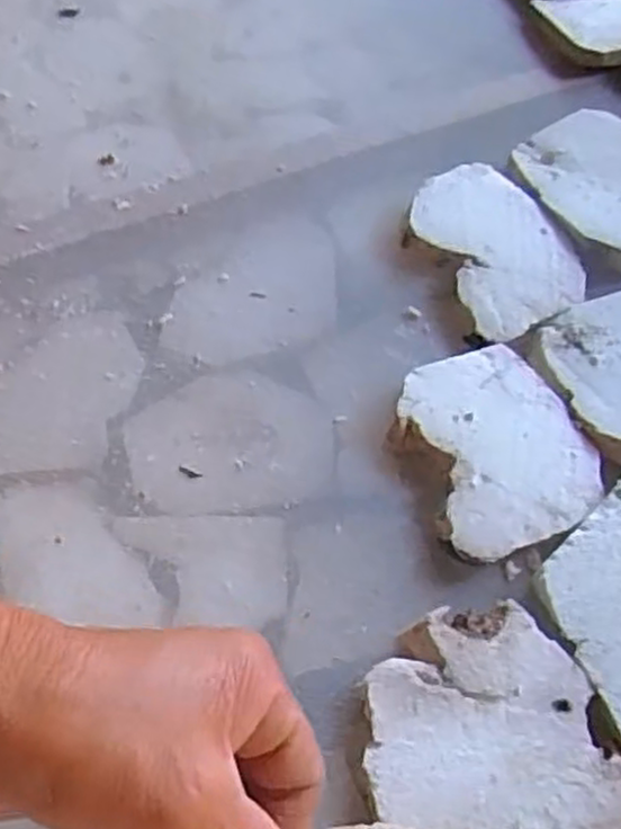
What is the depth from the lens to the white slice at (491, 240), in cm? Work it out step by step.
Edges: (446, 172), (543, 320)
Actual size across the view ~ 9.0 cm
Size in the image = sqrt((543 - 446)**2 + (320 - 172)**2) = 177 px
Focal length ~ 830 px
Depth = focal length * actual size / size in the image = 830 * 9.0 / 177 = 42.2 cm
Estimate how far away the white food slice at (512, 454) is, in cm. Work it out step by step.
Edges: (460, 354), (541, 542)
Actual size across the view ~ 8.8 cm
Size in the image = sqrt((541 - 460)**2 + (542 - 354)**2) = 205 px
Depth = focal length * actual size / size in the image = 830 * 8.8 / 205 = 35.6 cm
